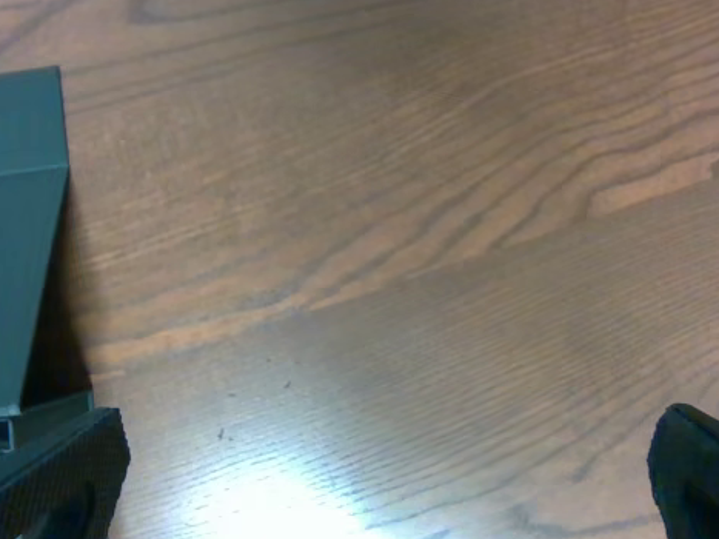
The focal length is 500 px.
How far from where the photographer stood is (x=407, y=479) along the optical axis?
36.0 cm

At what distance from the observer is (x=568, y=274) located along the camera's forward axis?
0.369 metres

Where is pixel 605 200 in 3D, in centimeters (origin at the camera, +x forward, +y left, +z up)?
(37.2, -18.4, 5.1)

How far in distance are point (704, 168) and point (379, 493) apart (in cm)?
34.2

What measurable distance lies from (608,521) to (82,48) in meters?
0.525

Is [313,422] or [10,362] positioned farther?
[313,422]

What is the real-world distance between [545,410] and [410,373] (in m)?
0.103

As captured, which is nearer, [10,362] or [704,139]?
[10,362]

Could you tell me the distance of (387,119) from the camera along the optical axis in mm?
374

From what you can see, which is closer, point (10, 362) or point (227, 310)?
point (10, 362)

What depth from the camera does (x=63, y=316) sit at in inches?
14.36

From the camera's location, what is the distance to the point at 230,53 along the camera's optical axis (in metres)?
0.376

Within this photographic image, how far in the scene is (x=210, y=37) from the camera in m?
0.376

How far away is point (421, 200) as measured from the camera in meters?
0.371

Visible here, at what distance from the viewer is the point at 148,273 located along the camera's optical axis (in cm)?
36.7

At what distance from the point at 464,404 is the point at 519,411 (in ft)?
0.134

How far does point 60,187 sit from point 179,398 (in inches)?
6.91

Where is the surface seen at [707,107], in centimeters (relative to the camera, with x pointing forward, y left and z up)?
(37.6, -26.5, 12.4)

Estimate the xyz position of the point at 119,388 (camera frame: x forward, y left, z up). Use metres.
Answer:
(0.362, 0.175, -0.087)

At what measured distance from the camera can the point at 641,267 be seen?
1.212 ft

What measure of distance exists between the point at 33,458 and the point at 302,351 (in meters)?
0.295
